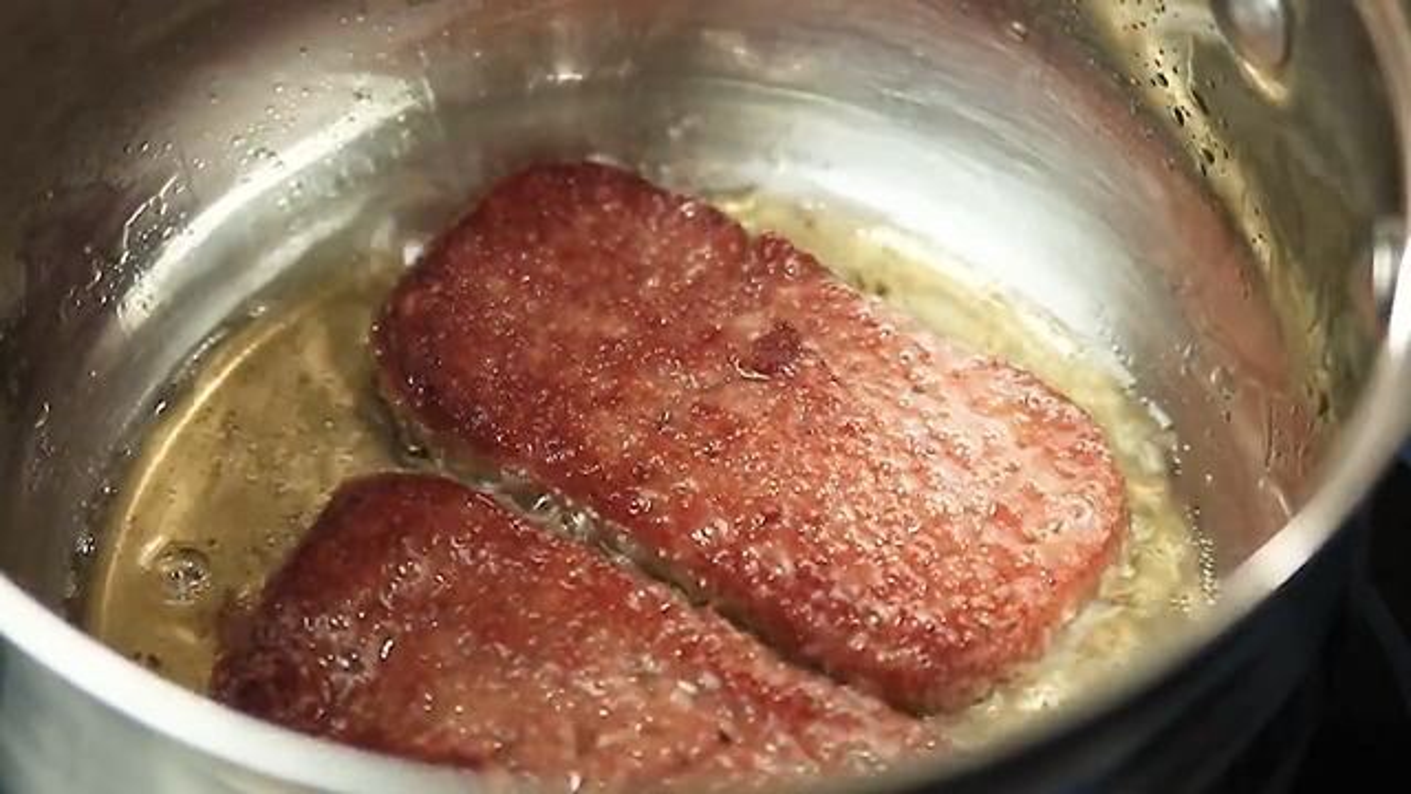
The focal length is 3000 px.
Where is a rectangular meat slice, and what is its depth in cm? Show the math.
Pixel: (759, 428)
Opposite edges: (422, 263), (1090, 594)
Apparent size = sqrt((1090 - 422)^2 + (594 - 263)^2) = 746 px
Real size: about 8.7 cm
Depth = focal length * real size / apparent size = 3000 * 8.7 / 746 = 35.0 cm
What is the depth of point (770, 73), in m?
0.40
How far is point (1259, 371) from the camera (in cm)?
36.1
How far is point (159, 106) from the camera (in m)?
0.38
